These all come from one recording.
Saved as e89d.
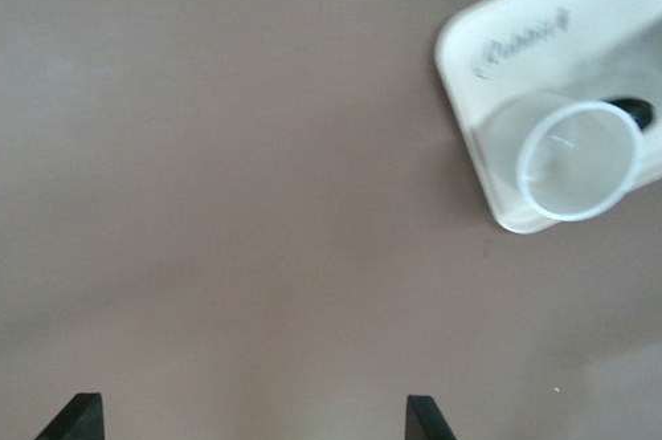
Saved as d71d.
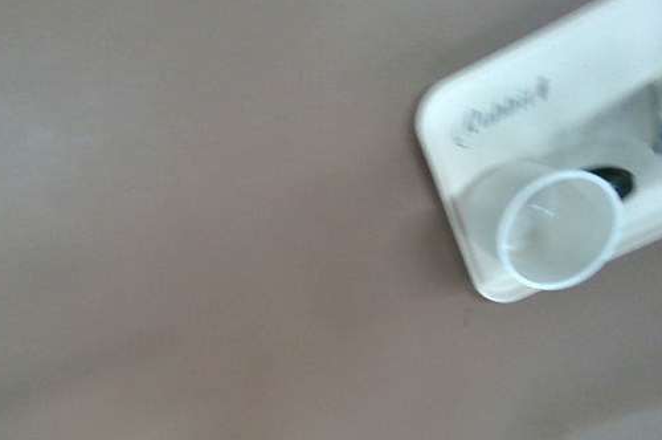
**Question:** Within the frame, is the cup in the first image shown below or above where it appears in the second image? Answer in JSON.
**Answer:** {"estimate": "above"}

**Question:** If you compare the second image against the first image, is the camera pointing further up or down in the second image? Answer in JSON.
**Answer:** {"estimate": "up"}

